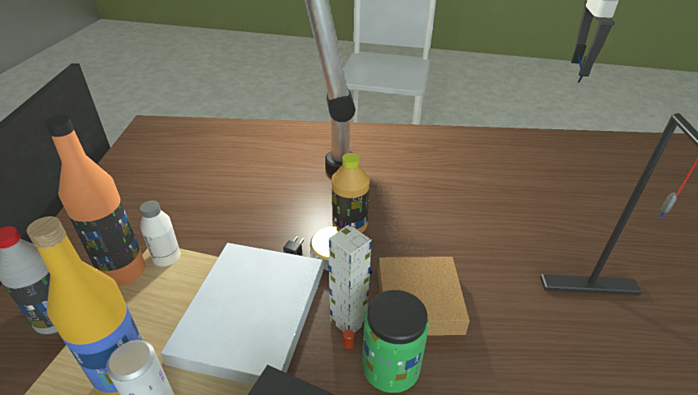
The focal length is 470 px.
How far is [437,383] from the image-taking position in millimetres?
672

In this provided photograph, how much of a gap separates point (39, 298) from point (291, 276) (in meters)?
0.37

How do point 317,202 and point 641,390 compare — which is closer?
point 641,390

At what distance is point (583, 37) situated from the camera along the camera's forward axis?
98.6 centimetres

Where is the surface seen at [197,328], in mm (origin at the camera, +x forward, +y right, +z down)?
(701, -226, 196)

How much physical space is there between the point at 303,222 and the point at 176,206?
0.27 m

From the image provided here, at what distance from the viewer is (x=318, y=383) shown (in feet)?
2.20

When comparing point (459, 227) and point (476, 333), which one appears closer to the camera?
point (476, 333)

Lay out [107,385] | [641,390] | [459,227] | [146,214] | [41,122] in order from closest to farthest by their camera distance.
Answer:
[107,385] < [641,390] < [146,214] < [459,227] < [41,122]

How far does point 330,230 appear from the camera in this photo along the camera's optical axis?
865mm

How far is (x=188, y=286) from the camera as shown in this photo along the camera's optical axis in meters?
0.80

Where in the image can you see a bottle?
[25,278]

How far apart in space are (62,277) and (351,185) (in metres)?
0.47

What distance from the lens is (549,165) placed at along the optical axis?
3.580ft

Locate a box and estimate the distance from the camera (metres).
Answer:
(429, 288), 0.758 metres

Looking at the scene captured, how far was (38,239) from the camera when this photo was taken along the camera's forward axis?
0.47 metres

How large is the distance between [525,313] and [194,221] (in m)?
0.63

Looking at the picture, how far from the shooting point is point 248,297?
2.450ft

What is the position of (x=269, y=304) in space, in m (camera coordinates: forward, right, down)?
(0.736, -0.124, 0.168)
